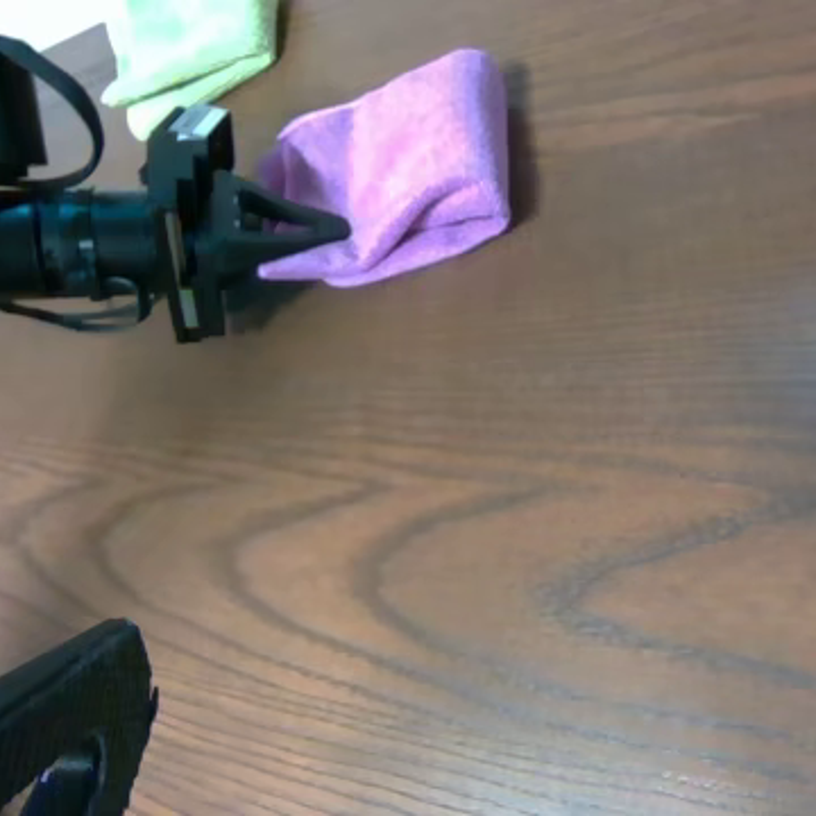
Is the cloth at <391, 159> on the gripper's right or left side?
Pretty sure it's left.

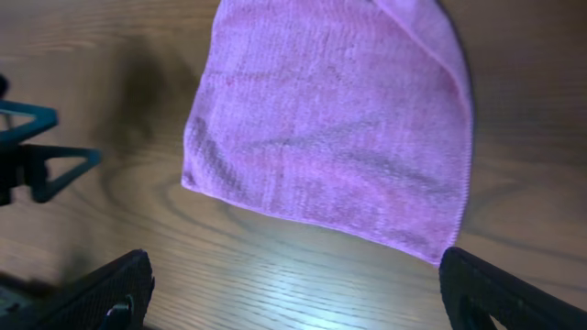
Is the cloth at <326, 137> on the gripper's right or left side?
Pretty sure it's right.

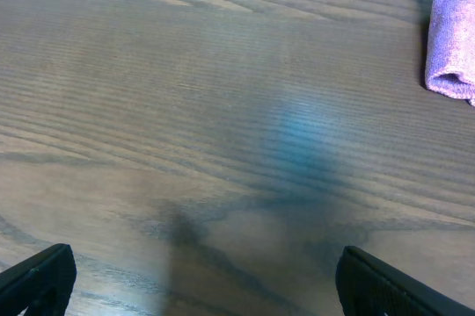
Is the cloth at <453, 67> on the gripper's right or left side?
Pretty sure it's right.

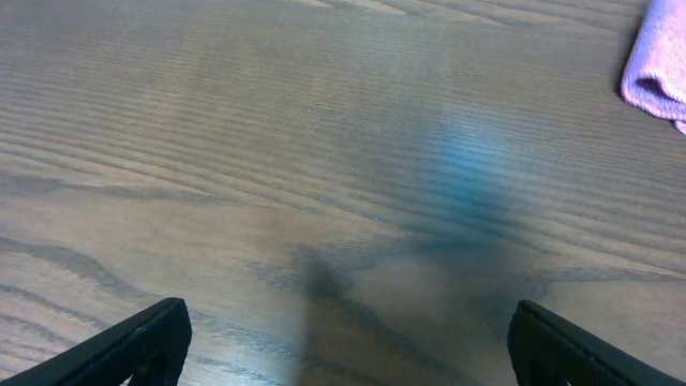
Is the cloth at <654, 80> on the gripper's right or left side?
Pretty sure it's right.

